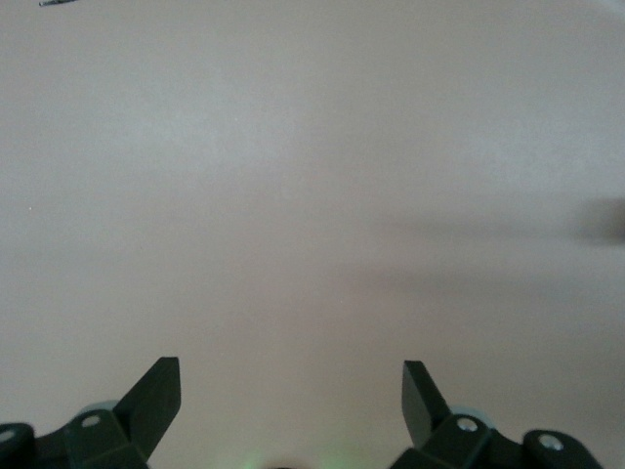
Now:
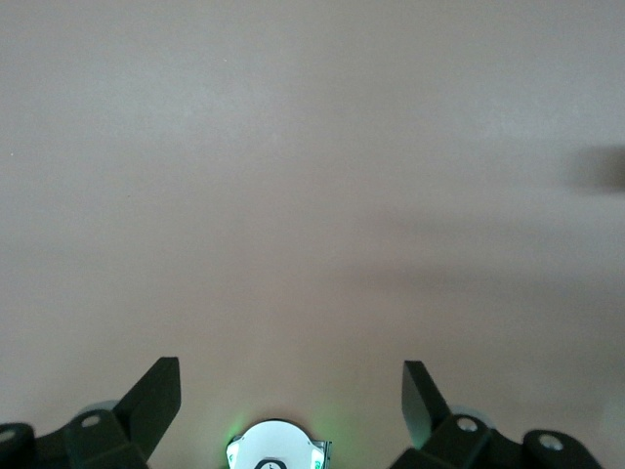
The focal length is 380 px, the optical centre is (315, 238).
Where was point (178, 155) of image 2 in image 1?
[188, 210]
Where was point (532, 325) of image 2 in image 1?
[543, 375]
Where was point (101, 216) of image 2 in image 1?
[113, 268]
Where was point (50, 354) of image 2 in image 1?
[60, 402]
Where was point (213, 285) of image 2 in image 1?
[222, 335]
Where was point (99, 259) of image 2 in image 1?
[110, 309]
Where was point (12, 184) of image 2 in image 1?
[28, 237]
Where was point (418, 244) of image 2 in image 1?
[425, 295]
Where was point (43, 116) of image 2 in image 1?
[60, 174]
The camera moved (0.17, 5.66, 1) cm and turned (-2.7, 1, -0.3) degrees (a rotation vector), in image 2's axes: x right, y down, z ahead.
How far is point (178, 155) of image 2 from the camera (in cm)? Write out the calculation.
Match in image 1: (188, 210)
Lens distortion: small
Without the rotation = (188, 210) rotated by (2.7, -1, 0.3) degrees = (180, 191)
Shift in y = 191 − 155 = 36 px
Pixels from centre = 191 − 238 = -47 px
Depth = (focal length × move down − pixels from centre × move ahead) ÷ shift = (380 × 5.66 − (-47) × 1) ÷ 36 = (2150.8 − (-47)) ÷ 36 = 2197.8 ÷ 36 = 61.1 cm
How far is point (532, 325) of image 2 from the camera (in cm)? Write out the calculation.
Match in image 1: (543, 375)
Lens distortion: small
Without the rotation = (543, 375) rotated by (2.7, -1, 0.3) degrees = (530, 355)
Shift in y = 355 − 325 = 30 px
Pixels from centre = 355 − 238 = 117 px
Depth = (focal length × move down − pixels from centre × move ahead) ÷ shift = (380 × 5.66 − 117 × 1) ÷ 30 = (2150.8 − 117) ÷ 30 = 2033.8 ÷ 30 = 67.8 cm
